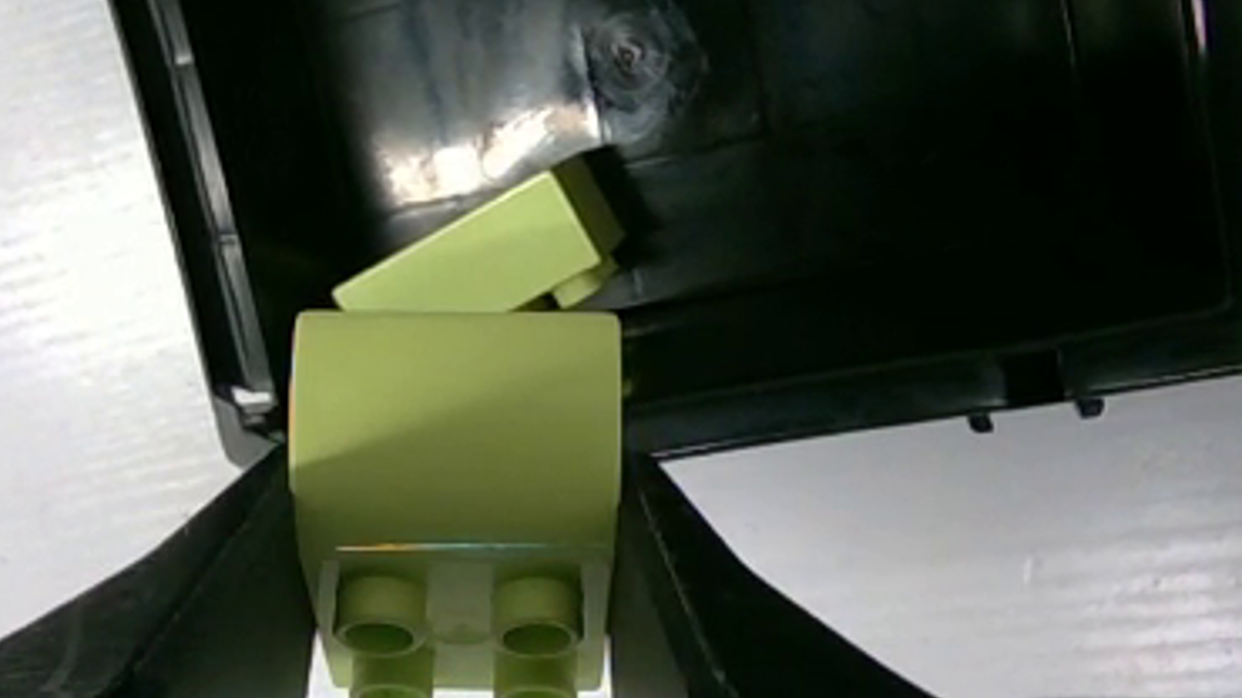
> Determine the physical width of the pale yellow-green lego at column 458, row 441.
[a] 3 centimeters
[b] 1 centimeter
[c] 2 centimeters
a
